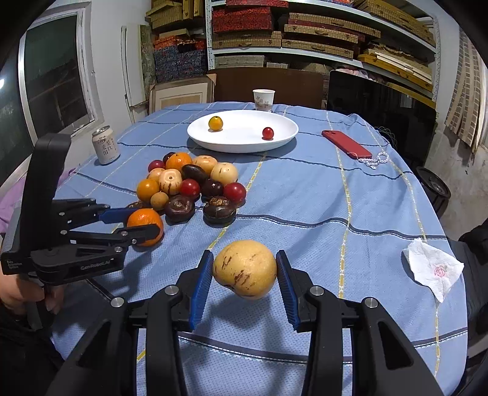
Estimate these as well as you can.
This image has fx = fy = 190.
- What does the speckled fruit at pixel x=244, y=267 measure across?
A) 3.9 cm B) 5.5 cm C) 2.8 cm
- A
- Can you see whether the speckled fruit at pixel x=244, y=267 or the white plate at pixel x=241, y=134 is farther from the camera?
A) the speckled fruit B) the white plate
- B
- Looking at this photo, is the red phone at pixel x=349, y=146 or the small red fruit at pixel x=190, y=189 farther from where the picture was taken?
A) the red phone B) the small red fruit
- A
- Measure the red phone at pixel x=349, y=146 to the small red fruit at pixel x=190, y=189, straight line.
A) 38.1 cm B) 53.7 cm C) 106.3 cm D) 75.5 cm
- A
